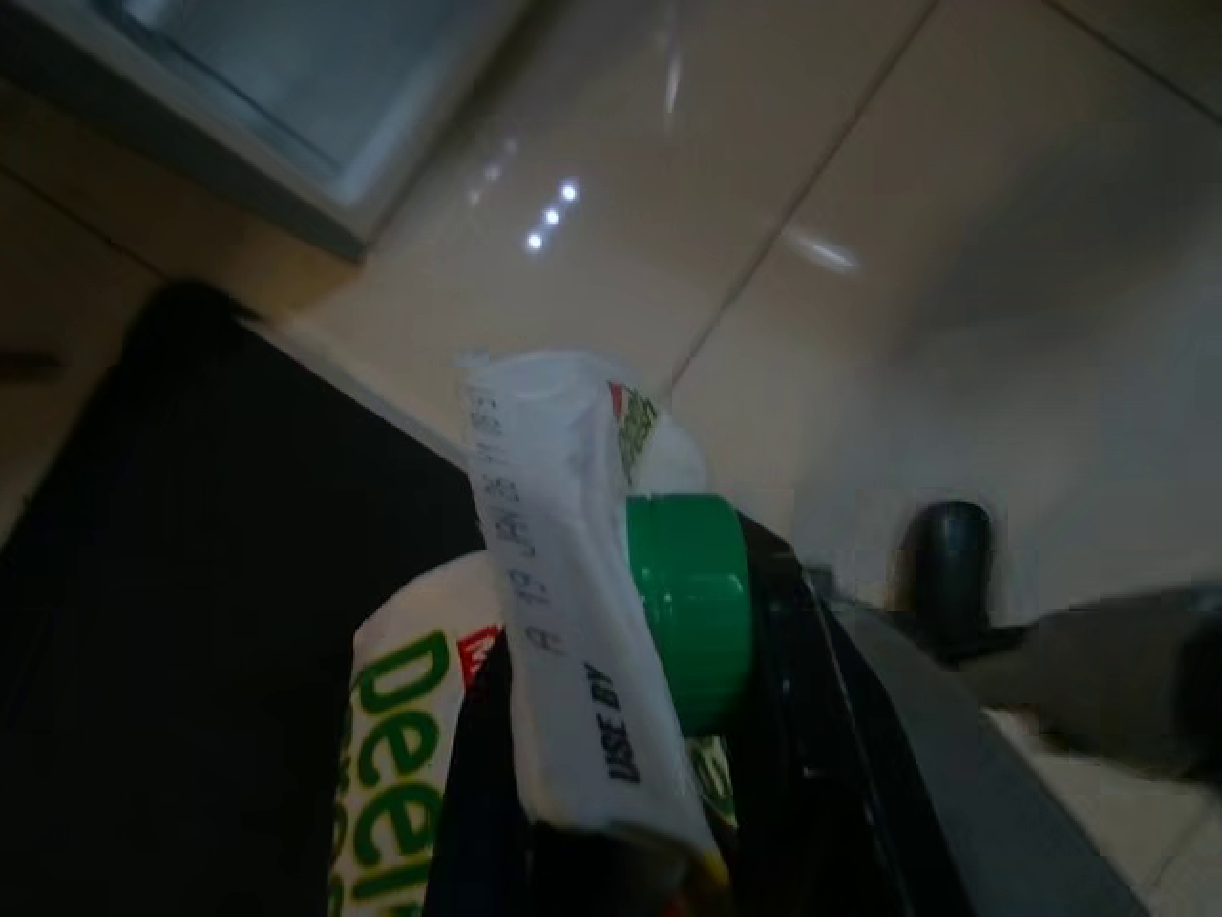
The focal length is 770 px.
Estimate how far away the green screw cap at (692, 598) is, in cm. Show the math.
True span ≈ 2.6 cm
Edges: (682, 492), (706, 734)
Span in the image = √((706 - 682)² + (734 - 492)²) = 243 px
Distance = focal length × true span / span in the image = 770 × 2.6 / 243 = 8.2 cm
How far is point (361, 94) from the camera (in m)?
0.477
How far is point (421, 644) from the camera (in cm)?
12.4
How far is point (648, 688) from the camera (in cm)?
6.7
